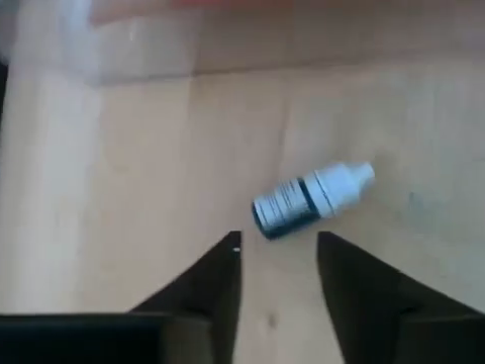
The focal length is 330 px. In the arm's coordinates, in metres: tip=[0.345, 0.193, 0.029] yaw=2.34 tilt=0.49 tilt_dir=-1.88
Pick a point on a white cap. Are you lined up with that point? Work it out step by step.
White cap: at (336, 183)
Where the gripper would land: (289, 236)
Gap right in the image ≈ 0.019 m
Gap up in the image ≈ 0.022 m
Image right, in the arm's axes = (cos(yaw), sin(yaw)) = (cos(2.34), sin(2.34)) = (-0.696, 0.718)
Image up, in the arm's axes = (-sin(yaw), cos(yaw)) = (-0.718, -0.696)
Move = gap right * image right + gap up * image up = 0.019 * (-0.696, 0.718) + 0.022 * (-0.718, -0.696) = (-0.029, -0.002) m
New position = tip + move = (0.345, 0.193) + (-0.029, -0.002) = (0.316, 0.191) m
Distance to move = sqrt((-0.029)^2 + (-0.002)^2) = 0.029 m
Lined up (within 0.02 m)? 0.029 >= 0.02, so no
